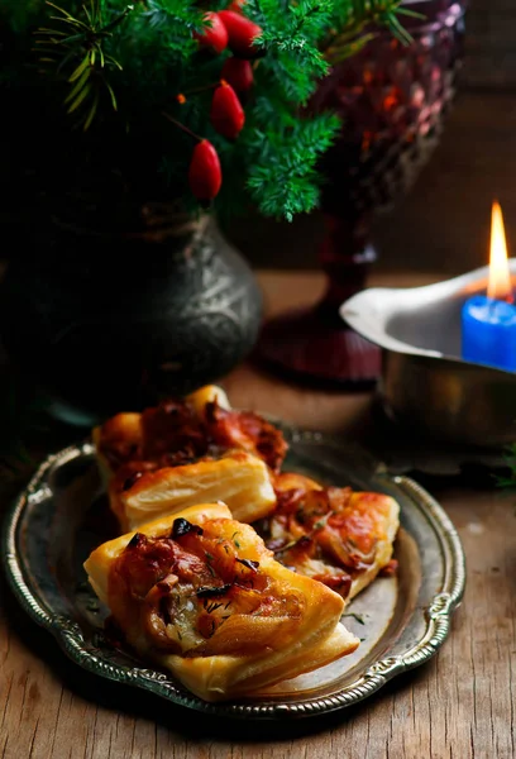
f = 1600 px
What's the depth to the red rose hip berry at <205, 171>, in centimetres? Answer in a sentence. The estimated depth of the red rose hip berry at <205, 171> from the camera is 60.8 centimetres.
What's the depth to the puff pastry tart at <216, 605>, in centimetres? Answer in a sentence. The estimated depth of the puff pastry tart at <216, 605> from the camera is 55.1 centimetres.
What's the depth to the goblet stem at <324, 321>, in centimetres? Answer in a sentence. The estimated depth of the goblet stem at <324, 321> from the camera is 81.9 centimetres.
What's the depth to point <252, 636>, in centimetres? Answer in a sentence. The estimated depth of point <252, 636> from the camera is 54.3 centimetres.
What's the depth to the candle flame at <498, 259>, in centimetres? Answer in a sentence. The estimated depth of the candle flame at <498, 259> from the camera is 71.4 centimetres.
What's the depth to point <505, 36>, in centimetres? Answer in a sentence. The estimated depth of point <505, 36> from the camera is 85.5 centimetres.
